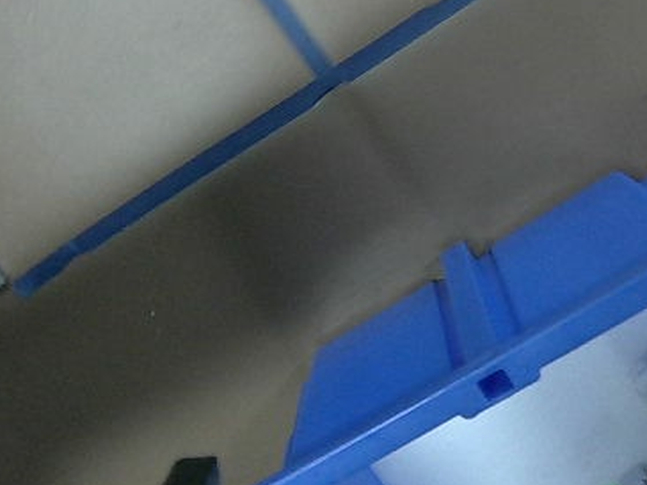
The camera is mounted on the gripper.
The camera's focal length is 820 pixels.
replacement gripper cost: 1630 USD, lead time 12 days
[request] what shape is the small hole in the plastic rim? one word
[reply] Square
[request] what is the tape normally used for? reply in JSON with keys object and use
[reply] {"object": "tape", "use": "marking lines or holding things down on a surface"}
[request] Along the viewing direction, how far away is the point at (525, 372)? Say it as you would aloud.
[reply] twenty-seven centimetres
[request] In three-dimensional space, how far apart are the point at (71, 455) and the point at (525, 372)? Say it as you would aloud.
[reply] twenty-seven centimetres
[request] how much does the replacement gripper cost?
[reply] The replacement gripper costs 1630 USD.
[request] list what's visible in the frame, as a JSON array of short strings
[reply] ["blue plastic bin", "blue tape strips", "tan surface", "dark object at bottom edge"]
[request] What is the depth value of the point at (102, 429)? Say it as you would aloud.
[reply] forty-four centimetres
